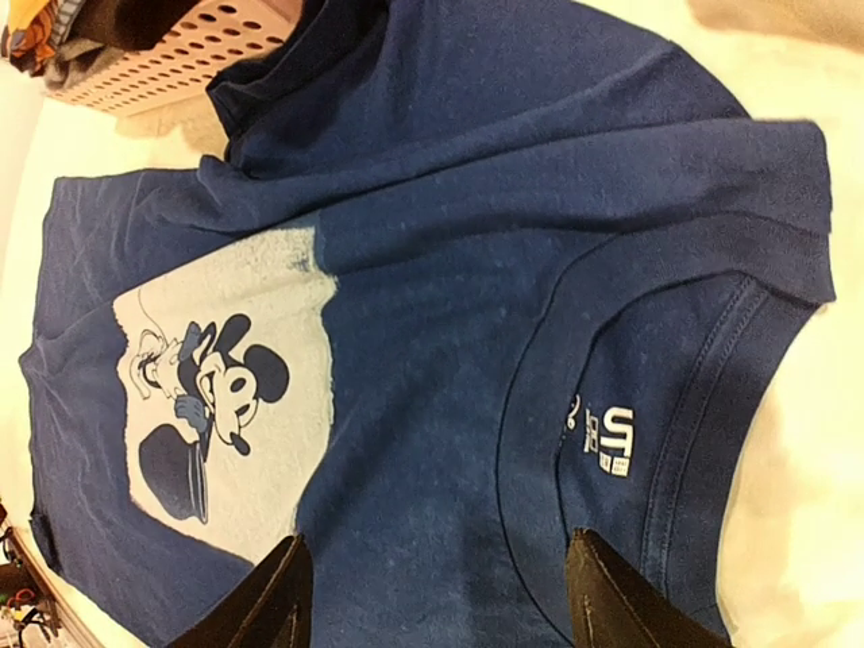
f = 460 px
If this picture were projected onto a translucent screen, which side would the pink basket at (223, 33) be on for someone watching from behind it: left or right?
right
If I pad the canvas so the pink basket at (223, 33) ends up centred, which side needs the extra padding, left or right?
left
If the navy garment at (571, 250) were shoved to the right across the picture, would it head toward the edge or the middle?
the edge
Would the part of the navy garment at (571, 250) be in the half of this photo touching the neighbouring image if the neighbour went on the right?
yes
